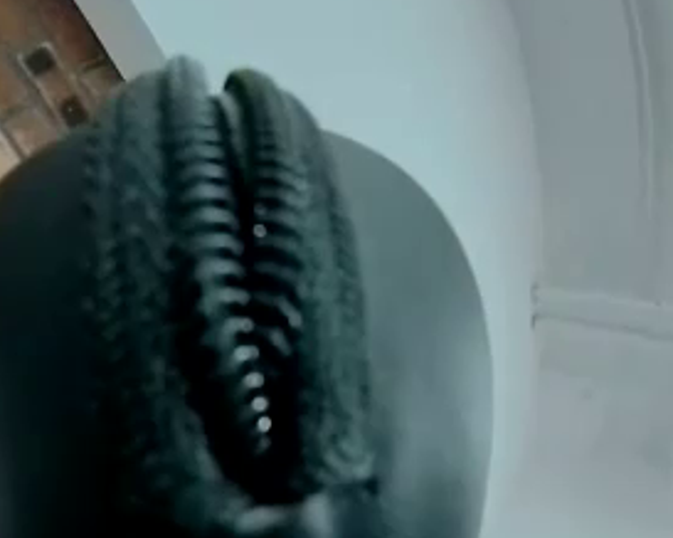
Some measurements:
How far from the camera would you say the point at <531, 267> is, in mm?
1726 millimetres or so.
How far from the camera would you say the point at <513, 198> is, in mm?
1371 millimetres or so.
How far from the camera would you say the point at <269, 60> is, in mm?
438 millimetres or so.
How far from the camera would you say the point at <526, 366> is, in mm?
1909 millimetres or so.
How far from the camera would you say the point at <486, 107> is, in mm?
1105 millimetres or so.
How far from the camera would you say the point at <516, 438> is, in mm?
2059 millimetres or so.
